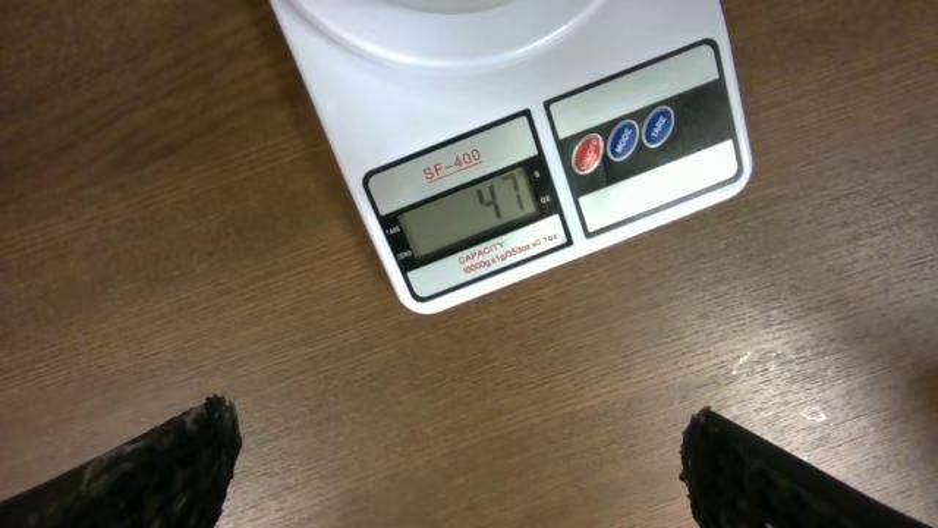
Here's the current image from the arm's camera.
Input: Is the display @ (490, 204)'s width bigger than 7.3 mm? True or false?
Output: true
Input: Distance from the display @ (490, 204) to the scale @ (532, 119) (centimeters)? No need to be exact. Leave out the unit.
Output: 4
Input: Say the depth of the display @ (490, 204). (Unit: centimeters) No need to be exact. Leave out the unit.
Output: 19
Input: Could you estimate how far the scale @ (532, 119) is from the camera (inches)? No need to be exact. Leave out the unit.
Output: 7
